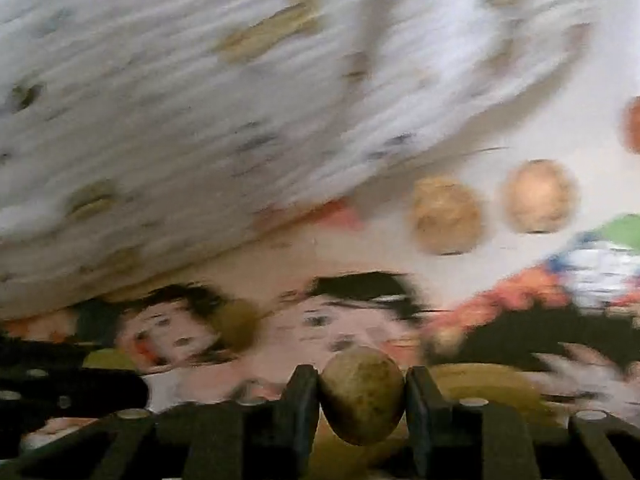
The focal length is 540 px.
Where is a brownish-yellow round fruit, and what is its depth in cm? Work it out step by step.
Position in the image: (361, 383)
Opposite edges: (360, 445), (363, 347)
Size in pixels = sqrt((363 - 360)**2 + (445 - 347)**2) = 98 px
Real size ~ 2.4 cm
Depth = focal length * real size / size in pixels = 540 * 2.4 / 98 = 13.2 cm
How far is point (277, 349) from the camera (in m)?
0.302
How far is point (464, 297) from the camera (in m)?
0.328
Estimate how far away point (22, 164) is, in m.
0.252
